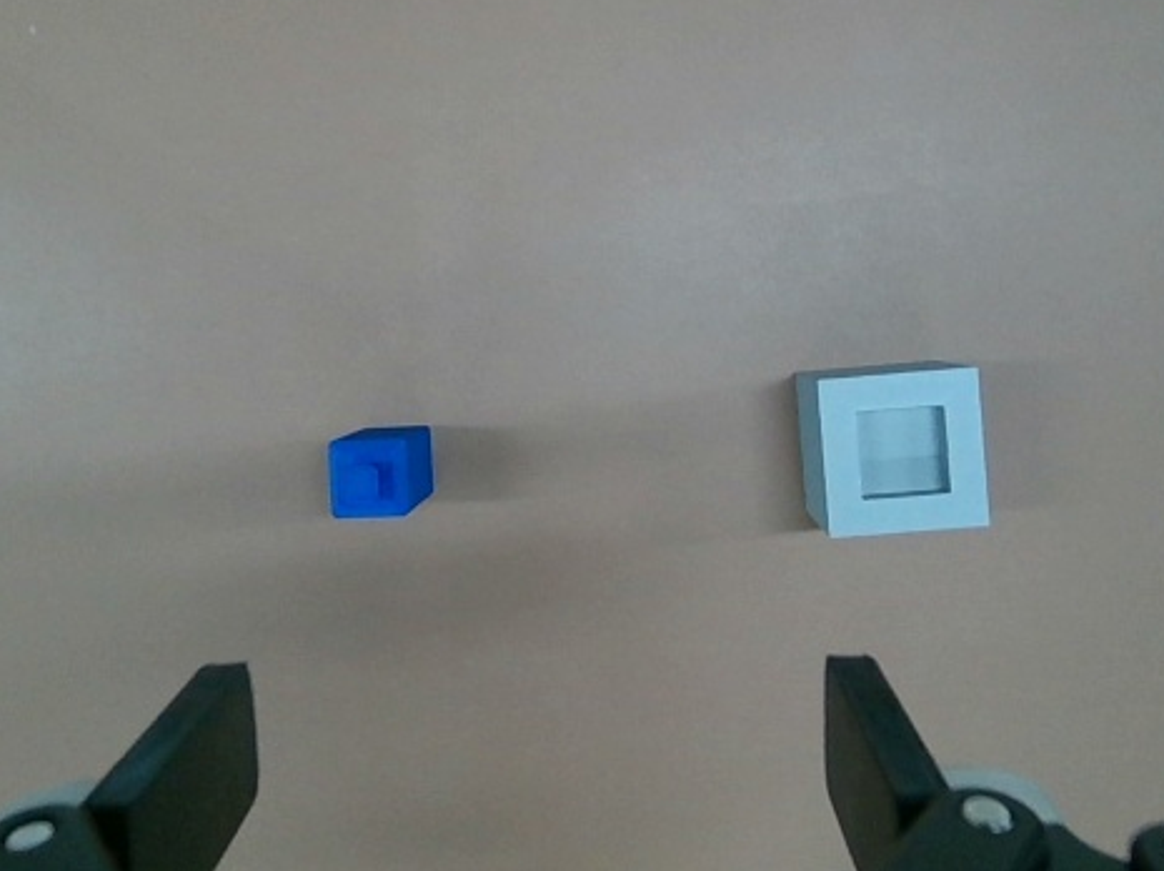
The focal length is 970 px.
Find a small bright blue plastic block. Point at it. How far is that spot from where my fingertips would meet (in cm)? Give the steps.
Where the fingertips would meet: at (548, 653), depth ≈ 15.5 cm
Small bright blue plastic block: at (379, 469), depth ≈ 56.5 cm
Forward = object depth - fingertip depth = 56.5 - 15.5 = 41.0 cm
Right of the fingertips ≈ -12.5 cm
Down from the fingertips ≈ 3.3 cm
Distance = √(forward² + right² + down²) = √(41.0² + (-12.5)² + 3.3²) = 43.0 cm
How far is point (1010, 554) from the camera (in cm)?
62.0
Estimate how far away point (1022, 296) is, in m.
0.617
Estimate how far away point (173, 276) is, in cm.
63.4
